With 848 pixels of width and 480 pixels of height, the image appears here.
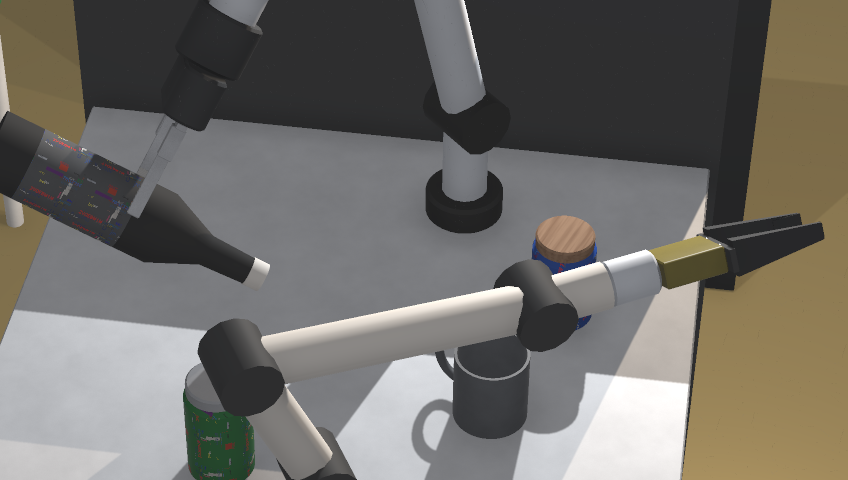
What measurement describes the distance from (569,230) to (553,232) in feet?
0.057

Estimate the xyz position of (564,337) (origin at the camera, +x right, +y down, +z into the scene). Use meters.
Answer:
(0.130, 0.090, 2.284)

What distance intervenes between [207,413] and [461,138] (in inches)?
17.90

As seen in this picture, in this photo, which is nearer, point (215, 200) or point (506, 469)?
point (506, 469)

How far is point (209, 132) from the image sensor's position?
2.888 meters

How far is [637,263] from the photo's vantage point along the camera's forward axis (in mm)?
2291

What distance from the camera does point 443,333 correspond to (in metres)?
2.225

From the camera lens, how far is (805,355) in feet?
12.549

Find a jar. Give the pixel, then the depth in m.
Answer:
(215, 433), 2.412 m

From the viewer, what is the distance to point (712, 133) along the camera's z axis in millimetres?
2814

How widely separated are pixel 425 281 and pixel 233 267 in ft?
0.990

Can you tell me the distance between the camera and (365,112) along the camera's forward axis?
9.407 ft

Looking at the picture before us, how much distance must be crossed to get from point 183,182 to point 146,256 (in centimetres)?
38.7

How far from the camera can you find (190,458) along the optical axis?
96.83 inches

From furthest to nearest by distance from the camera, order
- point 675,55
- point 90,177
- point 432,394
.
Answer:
point 675,55 > point 432,394 > point 90,177

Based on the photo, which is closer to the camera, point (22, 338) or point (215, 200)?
point (22, 338)

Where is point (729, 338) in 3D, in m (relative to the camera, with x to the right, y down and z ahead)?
(0.476, 0.153, 3.851)

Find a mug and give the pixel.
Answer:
[489,386]

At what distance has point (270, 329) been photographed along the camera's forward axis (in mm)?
2642
